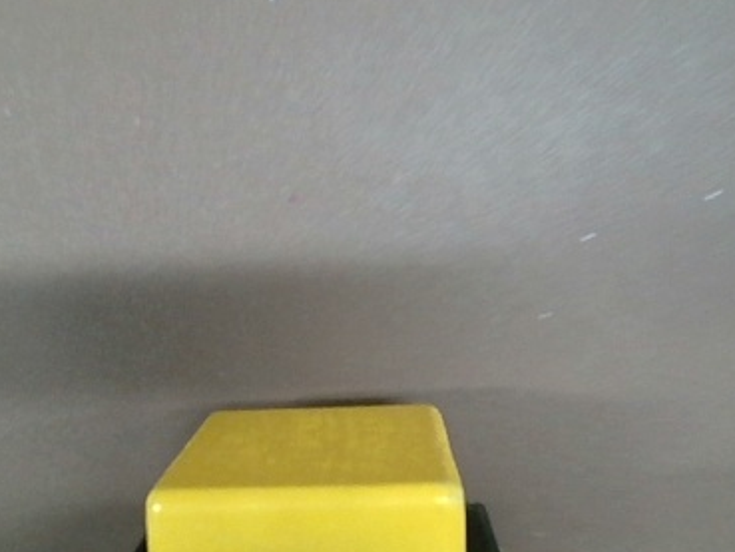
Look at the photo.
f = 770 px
> Depth to the point at x=690, y=190, please. Round it.
17 cm.
> Estimate the distance from the camera to the yellow block located at x=303, y=519. Round it.
12 cm.
> What's the distance to the point at x=240, y=421 from the camera position? Round it.
16 cm.
> What is the true 3D distance from the point at x=72, y=349 to the yellow block located at x=303, y=519? Round it.
8 cm.
> How far from the point at x=138, y=507 is the point at x=240, y=421? Round it.
4 cm.
> Give me the depth of the point at x=275, y=291. Round it.
17 cm.
